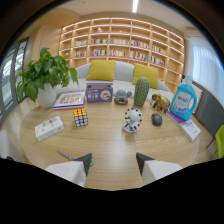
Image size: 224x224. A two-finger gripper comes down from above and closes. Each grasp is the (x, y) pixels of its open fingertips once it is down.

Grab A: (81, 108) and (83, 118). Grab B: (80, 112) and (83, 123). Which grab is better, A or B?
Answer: B

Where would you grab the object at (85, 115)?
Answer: [[72, 118], [89, 116]]

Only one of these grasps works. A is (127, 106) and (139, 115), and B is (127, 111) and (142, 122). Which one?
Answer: B

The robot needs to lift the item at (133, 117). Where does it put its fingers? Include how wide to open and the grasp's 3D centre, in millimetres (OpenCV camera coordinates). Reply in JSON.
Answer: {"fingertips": [[126, 115], [143, 119]], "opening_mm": 67, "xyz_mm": [89, 20, 334]}

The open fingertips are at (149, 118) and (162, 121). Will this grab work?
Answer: Yes

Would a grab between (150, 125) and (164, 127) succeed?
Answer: No

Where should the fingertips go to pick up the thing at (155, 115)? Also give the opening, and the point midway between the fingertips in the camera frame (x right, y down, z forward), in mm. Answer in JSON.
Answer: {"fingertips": [[149, 119], [162, 121]], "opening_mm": 77, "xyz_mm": [231, 42, 413]}

